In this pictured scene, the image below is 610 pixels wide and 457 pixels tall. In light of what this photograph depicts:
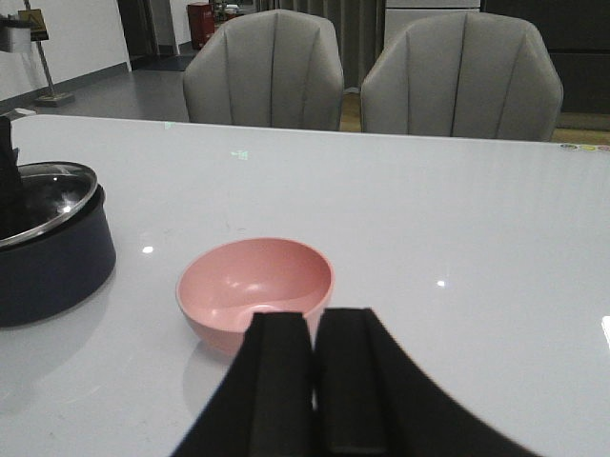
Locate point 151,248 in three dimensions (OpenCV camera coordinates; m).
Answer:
(-0.180, 0.037, 0.561)

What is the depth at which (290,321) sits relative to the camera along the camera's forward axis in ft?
0.339

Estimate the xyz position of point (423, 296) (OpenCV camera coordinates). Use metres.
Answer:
(0.121, 0.079, 0.469)

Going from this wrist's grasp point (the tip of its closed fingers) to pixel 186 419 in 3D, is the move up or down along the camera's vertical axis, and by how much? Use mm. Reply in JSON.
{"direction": "down", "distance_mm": 118}

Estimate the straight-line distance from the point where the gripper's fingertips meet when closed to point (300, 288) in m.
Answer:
0.326

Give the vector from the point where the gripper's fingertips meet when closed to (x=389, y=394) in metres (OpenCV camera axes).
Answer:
(0.012, -0.002, -0.037)

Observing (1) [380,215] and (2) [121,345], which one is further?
(1) [380,215]

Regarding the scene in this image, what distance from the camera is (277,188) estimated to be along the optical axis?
27.78 inches

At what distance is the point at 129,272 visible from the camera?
1.701 feet

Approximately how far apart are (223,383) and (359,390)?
0.080ft

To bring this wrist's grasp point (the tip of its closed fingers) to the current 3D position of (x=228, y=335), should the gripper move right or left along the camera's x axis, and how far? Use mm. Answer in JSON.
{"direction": "left", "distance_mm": 59}

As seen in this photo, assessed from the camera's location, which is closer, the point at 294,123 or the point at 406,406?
the point at 406,406

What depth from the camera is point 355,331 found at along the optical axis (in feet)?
0.328

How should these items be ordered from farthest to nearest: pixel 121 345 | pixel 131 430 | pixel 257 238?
pixel 257 238, pixel 121 345, pixel 131 430

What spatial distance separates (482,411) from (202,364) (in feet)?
0.734

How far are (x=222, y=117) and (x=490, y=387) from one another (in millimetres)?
1187

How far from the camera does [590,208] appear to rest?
62.2 cm

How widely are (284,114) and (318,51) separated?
21.1 centimetres

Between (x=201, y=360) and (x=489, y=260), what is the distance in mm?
325

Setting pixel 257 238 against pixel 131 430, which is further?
pixel 257 238

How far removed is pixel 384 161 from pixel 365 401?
0.730 m

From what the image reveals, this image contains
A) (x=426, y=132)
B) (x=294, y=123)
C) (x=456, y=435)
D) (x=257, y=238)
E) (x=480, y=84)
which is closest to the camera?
(x=456, y=435)

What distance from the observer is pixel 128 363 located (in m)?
0.403

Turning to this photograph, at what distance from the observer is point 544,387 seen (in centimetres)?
36.8

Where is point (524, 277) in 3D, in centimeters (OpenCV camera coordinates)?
(23.2, 6.3, 49.3)

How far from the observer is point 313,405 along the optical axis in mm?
84

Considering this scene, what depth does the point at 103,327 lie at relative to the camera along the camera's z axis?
44.2cm
